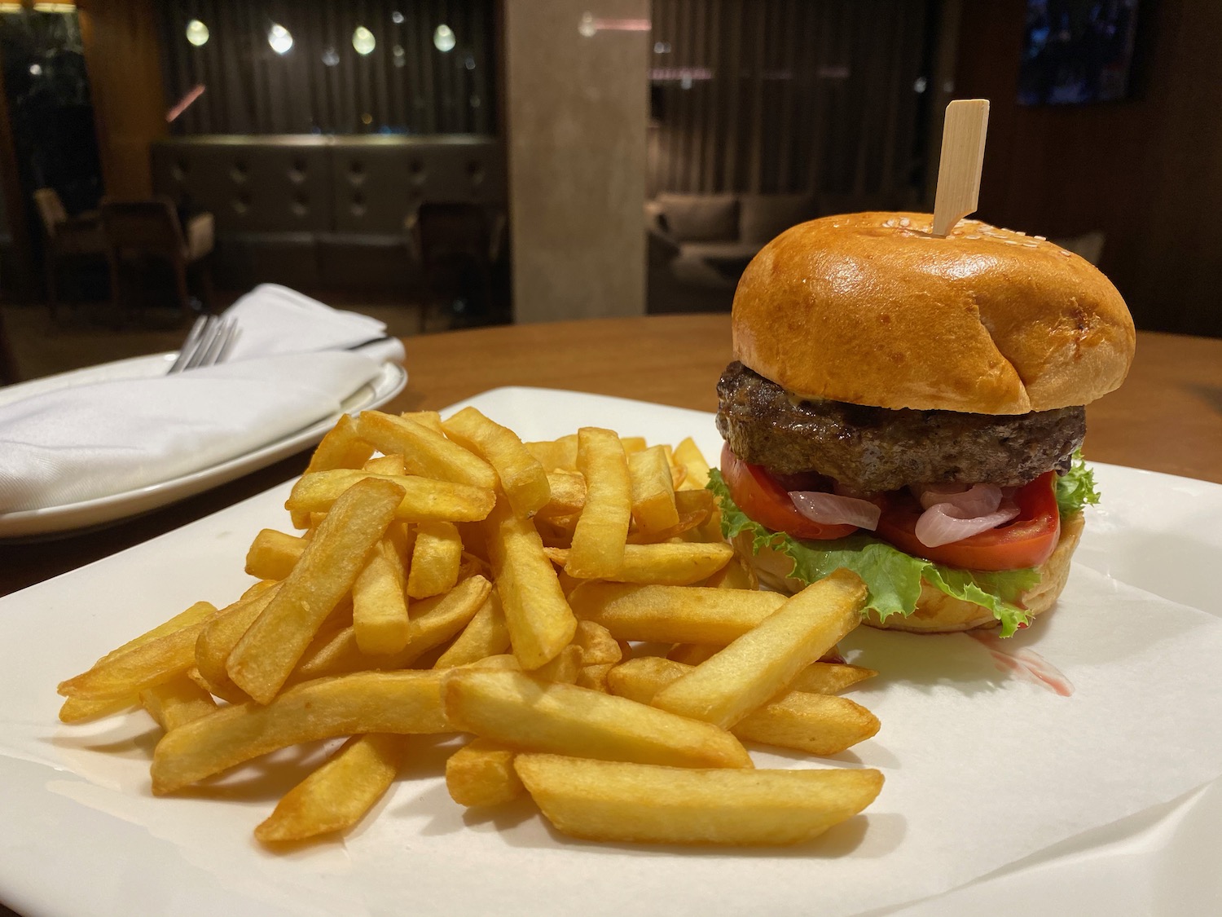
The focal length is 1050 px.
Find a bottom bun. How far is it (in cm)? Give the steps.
Location: (930, 596)
Edge pixels: (762, 581), (1062, 588)
Span in pixels = sqrt((1062 - 762)^2 + (588 - 581)^2) = 300 px
Physical span ≈ 8.4 cm
Depth = focal length * physical span / span in pixels = 1050 * 8.4 / 300 = 29.4 cm
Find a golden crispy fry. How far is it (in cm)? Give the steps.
Location: (693, 802)
Edge pixels: (532, 795), (865, 806)
Span in pixels = sqrt((865 - 532)^2 + (806 - 795)^2) = 333 px
Physical span ≈ 6.7 cm
Depth = focal length * physical span / span in pixels = 1050 * 6.7 / 333 = 21.1 cm
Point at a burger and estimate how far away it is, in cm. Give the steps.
Location: (918, 415)
Edge pixels: (896, 628), (929, 217)
Span in pixels = sqrt((929 - 896)^2 + (628 - 217)^2) = 412 px
Physical span ≈ 11.2 cm
Depth = focal length * physical span / span in pixels = 1050 * 11.2 / 412 = 28.5 cm
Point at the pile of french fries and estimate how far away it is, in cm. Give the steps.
Location: (511, 645)
Edge pixels: (65, 682), (865, 676)
Span in pixels = sqrt((865 - 65)^2 + (682 - 676)^2) = 800 px
Physical span ≈ 18.0 cm
Depth = focal length * physical span / span in pixels = 1050 * 18.0 / 800 = 23.6 cm
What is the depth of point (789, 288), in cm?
29.3
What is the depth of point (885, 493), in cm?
29.9
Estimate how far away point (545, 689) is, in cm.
22.4
